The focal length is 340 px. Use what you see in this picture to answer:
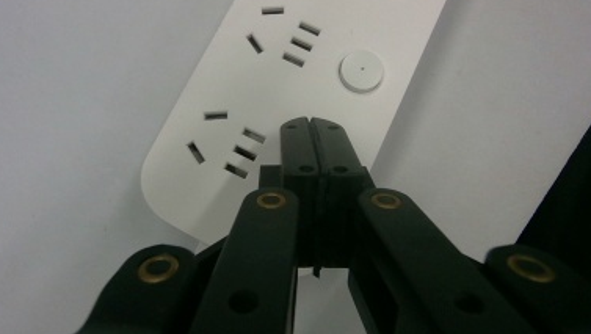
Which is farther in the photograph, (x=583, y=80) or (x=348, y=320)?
(x=583, y=80)

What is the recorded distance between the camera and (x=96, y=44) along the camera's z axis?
146 millimetres

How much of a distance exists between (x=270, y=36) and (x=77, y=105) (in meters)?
0.090

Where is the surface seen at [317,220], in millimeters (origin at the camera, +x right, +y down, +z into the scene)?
(5, 13, 82)

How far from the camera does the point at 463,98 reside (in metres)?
0.150

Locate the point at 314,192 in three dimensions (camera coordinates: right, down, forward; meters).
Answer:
(0.004, 0.006, 0.080)

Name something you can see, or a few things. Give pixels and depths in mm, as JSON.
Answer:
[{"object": "round button", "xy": [361, 69], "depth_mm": 116}]

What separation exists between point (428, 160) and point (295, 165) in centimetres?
8.4

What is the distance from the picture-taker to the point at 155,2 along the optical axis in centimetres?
15.0

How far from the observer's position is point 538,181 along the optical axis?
0.146 meters

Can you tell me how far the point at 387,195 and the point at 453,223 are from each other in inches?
3.12

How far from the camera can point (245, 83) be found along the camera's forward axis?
0.115m

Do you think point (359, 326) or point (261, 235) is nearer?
point (261, 235)

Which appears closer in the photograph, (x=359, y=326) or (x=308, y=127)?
(x=308, y=127)

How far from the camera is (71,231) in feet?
0.438

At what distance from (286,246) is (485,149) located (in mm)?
121

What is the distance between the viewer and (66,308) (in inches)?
5.08

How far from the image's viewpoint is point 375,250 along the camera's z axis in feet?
0.215
